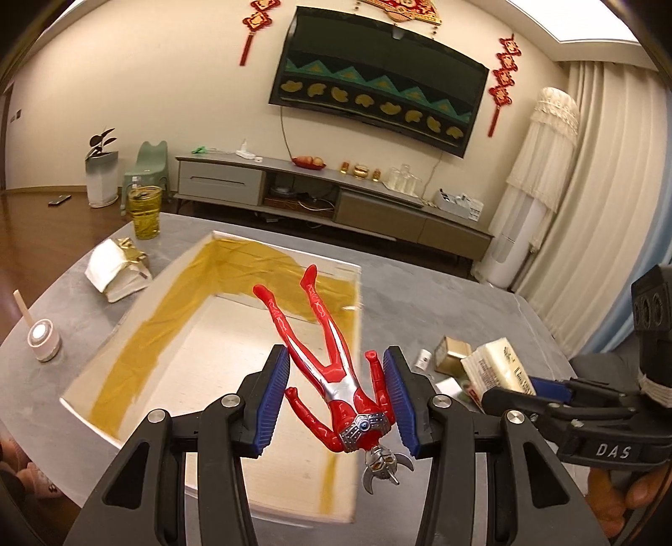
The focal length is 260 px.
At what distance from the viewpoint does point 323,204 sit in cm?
170.3

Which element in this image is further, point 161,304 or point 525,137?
point 525,137

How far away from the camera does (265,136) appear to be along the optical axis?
1568mm

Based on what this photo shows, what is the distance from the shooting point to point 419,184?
1.79m

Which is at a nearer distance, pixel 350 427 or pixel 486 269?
pixel 350 427

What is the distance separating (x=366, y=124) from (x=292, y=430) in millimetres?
1842

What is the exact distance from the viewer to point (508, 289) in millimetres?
1876

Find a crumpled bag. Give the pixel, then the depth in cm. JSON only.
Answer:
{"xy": [116, 269], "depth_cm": 30.6}

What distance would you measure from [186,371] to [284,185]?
1.73 metres

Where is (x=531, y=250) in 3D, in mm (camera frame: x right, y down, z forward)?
(1523, -275, 1576)

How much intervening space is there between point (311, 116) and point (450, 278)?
1489 millimetres

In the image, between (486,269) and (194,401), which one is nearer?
(194,401)

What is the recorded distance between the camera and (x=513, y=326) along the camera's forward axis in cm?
57.5

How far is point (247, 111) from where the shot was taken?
144.9cm

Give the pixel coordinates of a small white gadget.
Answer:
(43, 344)

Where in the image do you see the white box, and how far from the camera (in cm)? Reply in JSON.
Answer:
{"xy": [210, 353], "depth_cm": 31.3}

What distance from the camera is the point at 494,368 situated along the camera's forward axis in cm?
13.3

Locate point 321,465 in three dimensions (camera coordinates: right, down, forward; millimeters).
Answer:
(-16, 195, 230)

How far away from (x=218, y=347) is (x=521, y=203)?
2011 mm

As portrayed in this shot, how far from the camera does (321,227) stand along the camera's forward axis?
1836 millimetres
